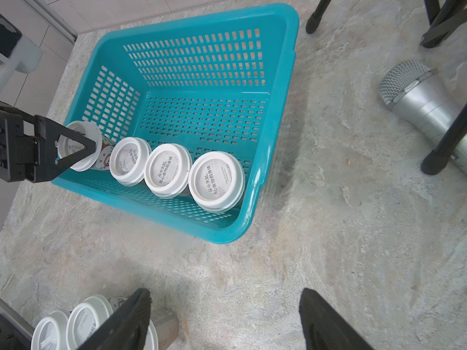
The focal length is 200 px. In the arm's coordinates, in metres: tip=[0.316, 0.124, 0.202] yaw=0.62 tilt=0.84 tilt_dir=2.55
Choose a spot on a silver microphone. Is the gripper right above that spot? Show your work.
Silver microphone: at (413, 91)
Where the gripper would land: (277, 268)
Gap right in the image ≈ 0.164 m
Gap up in the image ≈ 0.177 m
Image right, in the arm's axes = (cos(yaw), sin(yaw)) = (cos(0.62), sin(0.62)) = (0.814, 0.581)
Image up, in the arm's axes = (-sin(yaw), cos(yaw)) = (-0.581, 0.814)
Move = gap right · image right + gap up · image up = 0.164 · (0.814, 0.581) + 0.177 · (-0.581, 0.814) = (0.031, 0.239) m
Target = tip + move = (0.316, 0.124) + (0.031, 0.239) = (0.347, 0.363) m
Length of the move = √(0.031² + 0.239²) = 0.241 m
Lined up (within 0.02 m)? 0.241 ≥ 0.02, so no
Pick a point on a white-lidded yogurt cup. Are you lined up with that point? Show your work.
White-lidded yogurt cup: at (132, 150)
Where the gripper would land: (277, 268)
Gap right in the image ≈ -0.196 m
Gap up in the image ≈ 0.158 m
Image right, in the arm's axes = (cos(yaw), sin(yaw)) = (cos(0.62), sin(0.62)) = (0.814, 0.581)
Image up, in the arm's axes = (-sin(yaw), cos(yaw)) = (-0.581, 0.814)
Move = gap right · image right + gap up · image up = -0.196 · (0.814, 0.581) + 0.158 · (-0.581, 0.814) = (-0.251, 0.015) m
Target = tip + move = (0.316, 0.124) + (-0.251, 0.015) = (0.065, 0.139) m
Length of the move = √((-0.251)² + 0.015²) = 0.251 m
Lined up (within 0.02 m)? 0.251 ≥ 0.02, so no
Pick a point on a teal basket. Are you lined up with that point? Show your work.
Teal basket: at (187, 82)
Where the gripper would land: (277, 268)
Gap right in the image ≈ -0.139 m
Gap up in the image ≈ 0.302 m
Image right, in the arm's axes = (cos(yaw), sin(yaw)) = (cos(0.62), sin(0.62)) = (0.814, 0.581)
Image up, in the arm's axes = (-sin(yaw), cos(yaw)) = (-0.581, 0.814)
Move = gap right · image right + gap up · image up = -0.139 · (0.814, 0.581) + 0.302 · (-0.581, 0.814) = (-0.289, 0.165) m
Target = tip + move = (0.316, 0.124) + (-0.289, 0.165) = (0.027, 0.289) m
Length of the move = √((-0.289)² + 0.165²) = 0.333 m
Lined up (within 0.02 m)? 0.333 ≥ 0.02, so no
